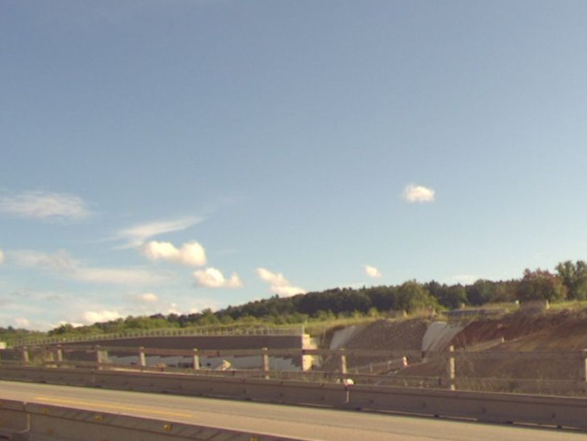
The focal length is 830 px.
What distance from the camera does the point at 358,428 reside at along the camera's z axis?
495 inches

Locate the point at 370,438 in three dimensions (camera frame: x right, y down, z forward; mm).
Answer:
(1004, 2776, 10686)

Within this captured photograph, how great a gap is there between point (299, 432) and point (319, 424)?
185cm

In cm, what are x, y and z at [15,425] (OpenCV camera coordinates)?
(-356, 265, 1159)

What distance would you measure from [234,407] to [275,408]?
2.99 ft

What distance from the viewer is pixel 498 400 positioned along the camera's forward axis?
13814mm

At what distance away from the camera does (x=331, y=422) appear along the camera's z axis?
45.1 ft

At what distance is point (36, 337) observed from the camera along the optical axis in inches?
1412

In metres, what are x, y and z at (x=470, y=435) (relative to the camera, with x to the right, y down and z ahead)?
(2.54, 3.01, 11.52)

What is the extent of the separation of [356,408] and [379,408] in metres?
0.66

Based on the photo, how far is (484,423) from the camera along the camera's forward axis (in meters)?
13.9

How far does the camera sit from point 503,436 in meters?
11.3

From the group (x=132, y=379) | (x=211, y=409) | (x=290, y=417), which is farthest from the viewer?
(x=132, y=379)

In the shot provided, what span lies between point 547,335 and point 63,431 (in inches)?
2231

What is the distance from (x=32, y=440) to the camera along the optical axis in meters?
10.9

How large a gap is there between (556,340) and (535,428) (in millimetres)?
49909

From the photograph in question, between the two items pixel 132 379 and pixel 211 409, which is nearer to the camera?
pixel 211 409

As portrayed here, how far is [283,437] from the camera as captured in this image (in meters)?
10.9

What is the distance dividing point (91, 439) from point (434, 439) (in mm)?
4197

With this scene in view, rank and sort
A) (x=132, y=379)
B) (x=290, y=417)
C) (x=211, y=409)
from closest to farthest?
(x=290, y=417) < (x=211, y=409) < (x=132, y=379)

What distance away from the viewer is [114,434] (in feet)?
30.7

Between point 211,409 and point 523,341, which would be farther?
point 523,341
